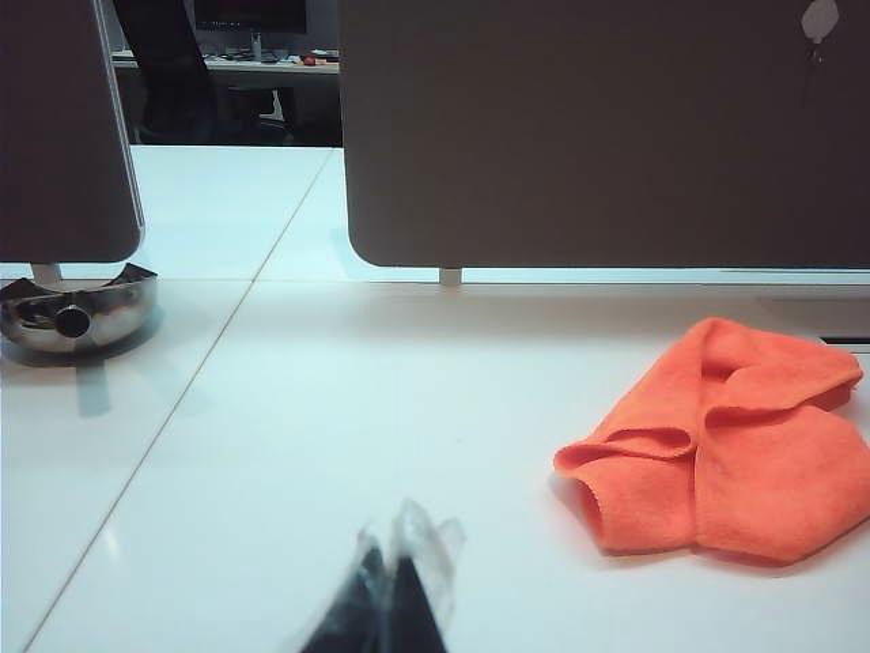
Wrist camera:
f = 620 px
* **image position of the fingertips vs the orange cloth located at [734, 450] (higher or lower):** Lower
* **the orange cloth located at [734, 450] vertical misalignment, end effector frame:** Down by 0.166 meters
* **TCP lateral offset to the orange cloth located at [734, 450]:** Right by 0.180 meters
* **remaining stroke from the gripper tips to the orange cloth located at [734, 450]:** 0.227 meters
